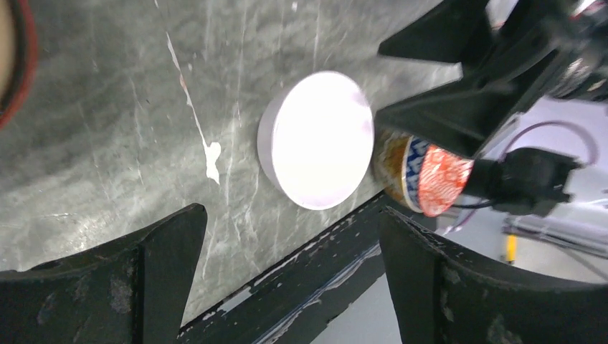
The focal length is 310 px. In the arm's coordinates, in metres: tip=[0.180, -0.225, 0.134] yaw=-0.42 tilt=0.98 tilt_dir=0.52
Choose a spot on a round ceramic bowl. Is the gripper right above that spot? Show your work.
Round ceramic bowl: at (18, 30)
Where the gripper would land: (193, 177)
Error right in the image ≈ -0.092 m
Error up in the image ≈ 0.089 m
Image right, in the arm's axes = (cos(yaw), sin(yaw)) = (cos(-0.42), sin(-0.42)) = (0.913, -0.408)
Image up, in the arm's axes = (-sin(yaw), cos(yaw)) = (0.408, 0.913)
Move = error right × image right + error up × image up = -0.092 × (0.913, -0.408) + 0.089 × (0.408, 0.913) = (-0.048, 0.119) m
Target = tip + move = (0.180, -0.225) + (-0.048, 0.119) = (0.132, -0.106) m
Length of the move = √((-0.048)² + 0.119²) = 0.128 m
Lined up (within 0.02 m)? 0.128 ≥ 0.02, so no
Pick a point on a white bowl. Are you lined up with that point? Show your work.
White bowl: at (328, 160)
Where the gripper would land: (193, 177)
Error right in the image ≈ 0.113 m
Error up in the image ≈ 0.009 m
Image right, in the arm's axes = (cos(yaw), sin(yaw)) = (cos(-0.42), sin(-0.42)) = (0.913, -0.408)
Image up, in the arm's axes = (-sin(yaw), cos(yaw)) = (0.408, 0.913)
Move = error right × image right + error up × image up = 0.113 × (0.913, -0.408) + 0.009 × (0.408, 0.913) = (0.107, -0.038) m
Target = tip + move = (0.180, -0.225) + (0.107, -0.038) = (0.287, -0.263) m
Length of the move = √(0.107² + (-0.038)²) = 0.114 m
Lined up (within 0.02 m)? 0.114 ≥ 0.02, so no
